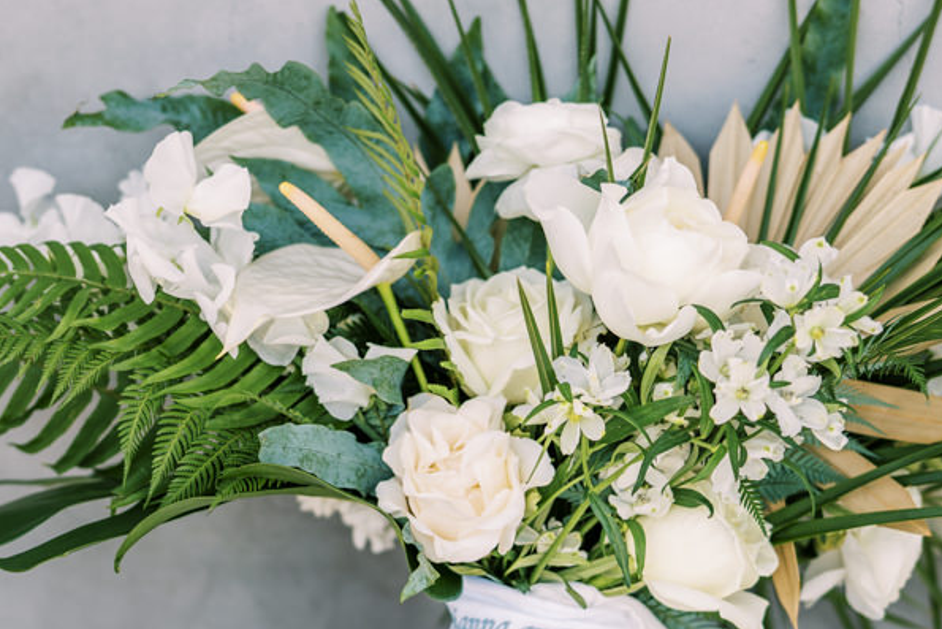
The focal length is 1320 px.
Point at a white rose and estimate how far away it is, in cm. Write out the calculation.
Location: (643, 249)
Endpoints: (526, 194), (746, 297)
Span in pixels = √((746 − 526)² + (297 − 194)²) = 243 px
True span ≈ 7.8 cm
Depth = focal length × true span ÷ span in pixels = 1320 × 7.8 ÷ 243 = 42.4 cm
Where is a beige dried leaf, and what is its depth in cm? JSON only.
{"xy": [909, 414], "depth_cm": 49.3}
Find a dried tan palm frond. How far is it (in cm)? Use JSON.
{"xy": [827, 194], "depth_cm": 52.2}
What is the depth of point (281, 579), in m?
0.689
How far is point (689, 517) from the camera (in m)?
0.465
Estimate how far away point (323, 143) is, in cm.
50.0
